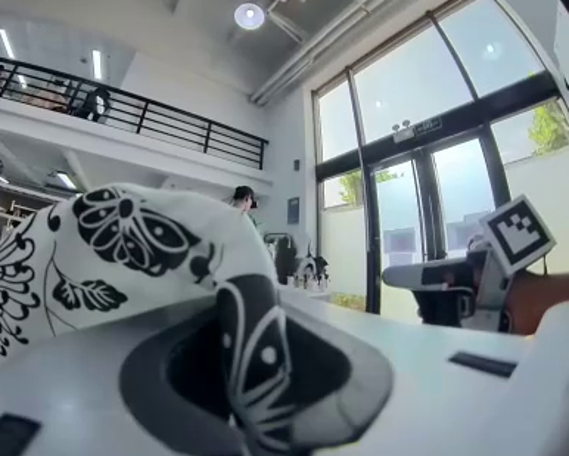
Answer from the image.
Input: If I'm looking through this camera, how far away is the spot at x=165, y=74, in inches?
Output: Roughly 132.5 in from the viewpoint.
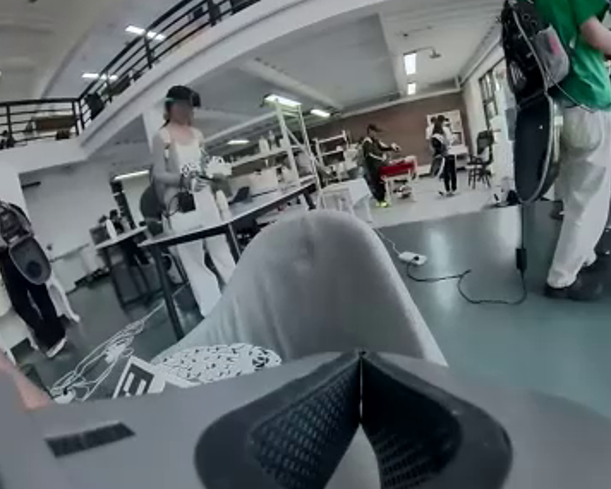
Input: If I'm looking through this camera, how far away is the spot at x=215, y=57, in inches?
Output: Roughly 105.5 in from the viewpoint.
